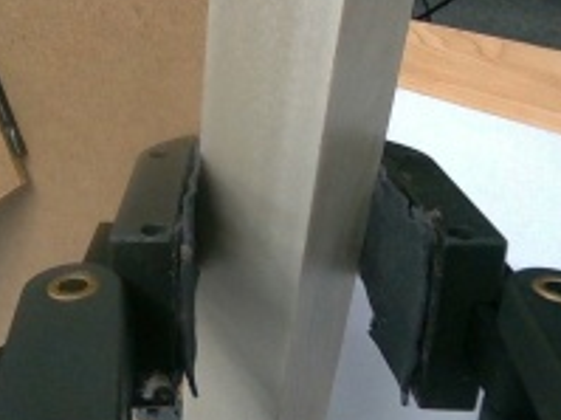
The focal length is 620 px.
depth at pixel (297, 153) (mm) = 80
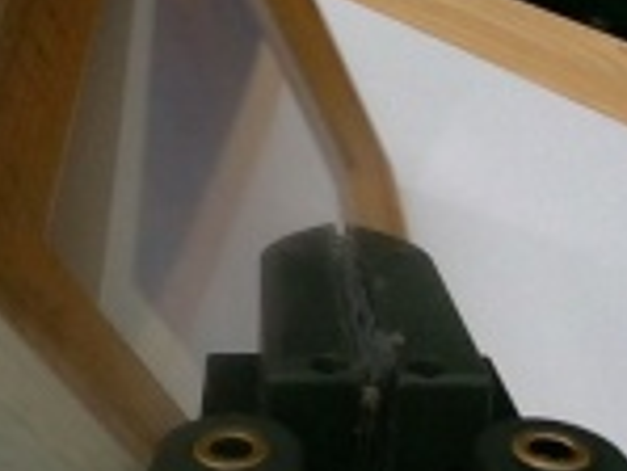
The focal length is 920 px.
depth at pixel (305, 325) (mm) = 90
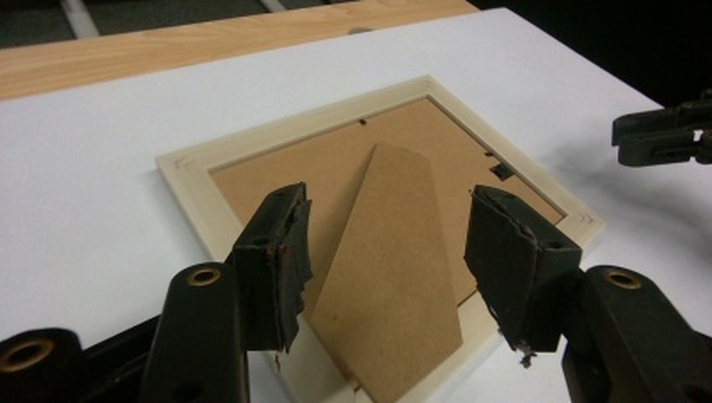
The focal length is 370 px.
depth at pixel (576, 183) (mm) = 325
